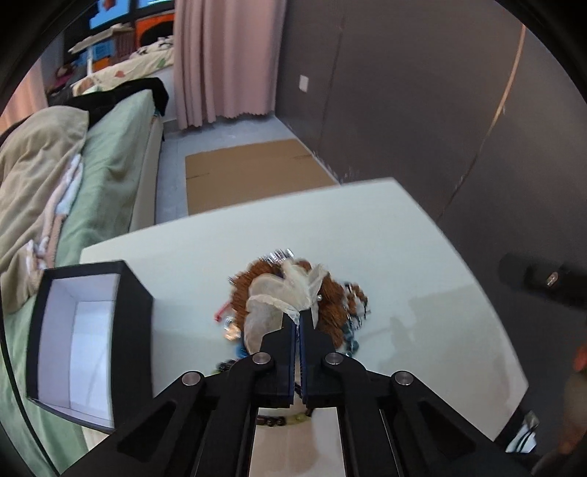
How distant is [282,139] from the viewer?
1.246 meters

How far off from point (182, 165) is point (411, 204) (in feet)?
3.725

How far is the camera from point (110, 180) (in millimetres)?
330

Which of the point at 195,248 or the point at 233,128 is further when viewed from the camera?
the point at 233,128

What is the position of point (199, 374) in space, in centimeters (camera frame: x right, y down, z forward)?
(-3.4, 4.2, 6.7)

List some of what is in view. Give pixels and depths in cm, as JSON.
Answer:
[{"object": "sheer pouch", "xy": [284, 294], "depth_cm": 12.8}]

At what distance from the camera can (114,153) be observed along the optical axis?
0.351 metres

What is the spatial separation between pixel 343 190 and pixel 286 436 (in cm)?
27.0

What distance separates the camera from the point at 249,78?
111.3 cm

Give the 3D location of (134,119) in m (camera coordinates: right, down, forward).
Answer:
(-0.525, -0.443, 0.497)

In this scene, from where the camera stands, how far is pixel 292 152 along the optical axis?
1.154m

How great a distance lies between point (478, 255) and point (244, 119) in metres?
1.622

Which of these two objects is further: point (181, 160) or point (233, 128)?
point (233, 128)

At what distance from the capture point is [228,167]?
102.3 cm

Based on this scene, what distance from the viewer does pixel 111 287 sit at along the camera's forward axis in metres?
0.136

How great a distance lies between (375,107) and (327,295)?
0.796 m

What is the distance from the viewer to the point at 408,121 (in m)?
0.556
